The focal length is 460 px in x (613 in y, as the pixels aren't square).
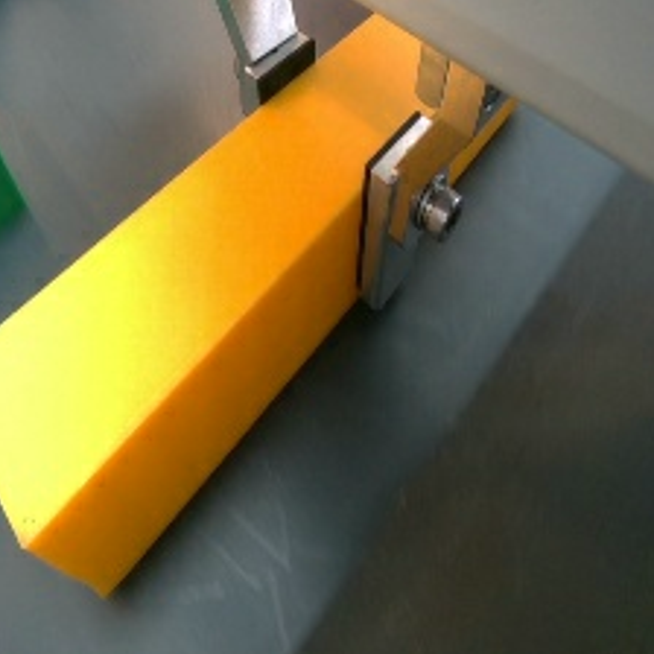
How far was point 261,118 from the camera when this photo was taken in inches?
4.76

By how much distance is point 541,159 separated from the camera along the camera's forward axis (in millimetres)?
180

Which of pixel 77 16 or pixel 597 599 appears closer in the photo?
pixel 597 599

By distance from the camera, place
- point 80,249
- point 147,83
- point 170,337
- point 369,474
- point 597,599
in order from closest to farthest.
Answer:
point 597,599, point 170,337, point 369,474, point 80,249, point 147,83

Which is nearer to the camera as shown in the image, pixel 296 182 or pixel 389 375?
pixel 296 182

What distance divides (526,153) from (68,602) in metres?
0.189

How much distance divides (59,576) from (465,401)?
0.114m

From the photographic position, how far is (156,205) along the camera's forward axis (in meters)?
0.106

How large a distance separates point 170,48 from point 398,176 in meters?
0.150

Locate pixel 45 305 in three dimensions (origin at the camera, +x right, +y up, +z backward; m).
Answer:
(-0.060, 0.004, -0.094)

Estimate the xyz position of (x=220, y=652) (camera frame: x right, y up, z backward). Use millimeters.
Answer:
(-25, -57, -104)

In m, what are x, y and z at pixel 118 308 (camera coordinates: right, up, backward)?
(-0.044, 0.003, -0.094)

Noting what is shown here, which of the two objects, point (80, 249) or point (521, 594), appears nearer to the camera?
point (521, 594)

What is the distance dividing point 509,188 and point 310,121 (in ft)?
0.292

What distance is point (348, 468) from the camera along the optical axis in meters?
0.124

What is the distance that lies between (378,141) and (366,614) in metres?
0.084

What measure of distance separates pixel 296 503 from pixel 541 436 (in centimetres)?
6.0

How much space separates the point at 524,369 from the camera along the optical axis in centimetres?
11.9

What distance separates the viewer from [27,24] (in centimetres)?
21.0

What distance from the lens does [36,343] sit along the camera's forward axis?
0.090 m

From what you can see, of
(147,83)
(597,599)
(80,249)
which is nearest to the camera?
(597,599)

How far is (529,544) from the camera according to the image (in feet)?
0.276

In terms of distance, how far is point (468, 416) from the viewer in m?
0.119
